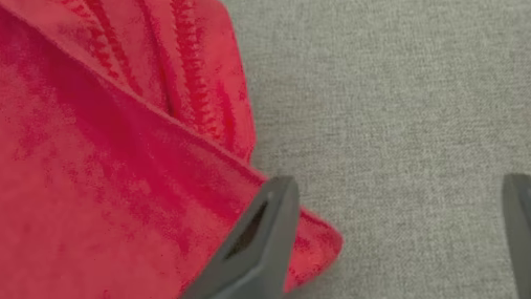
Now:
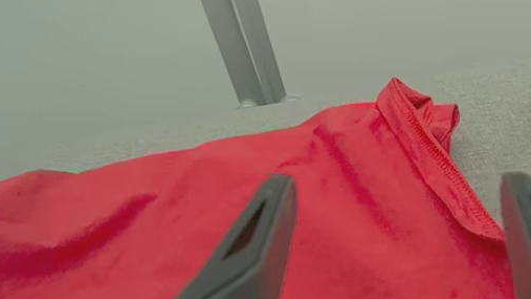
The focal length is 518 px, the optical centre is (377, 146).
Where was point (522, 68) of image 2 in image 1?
out of view
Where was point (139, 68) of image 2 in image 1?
out of view
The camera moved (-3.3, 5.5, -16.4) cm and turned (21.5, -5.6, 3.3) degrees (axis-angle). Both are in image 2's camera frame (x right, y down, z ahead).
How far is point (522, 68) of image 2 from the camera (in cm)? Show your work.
In image 1: out of view, so can't triangulate
Estimated depth ≈ 45.1 cm
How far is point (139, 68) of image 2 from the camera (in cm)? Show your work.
In image 1: out of view, so can't triangulate
Estimated depth ≈ 75.5 cm
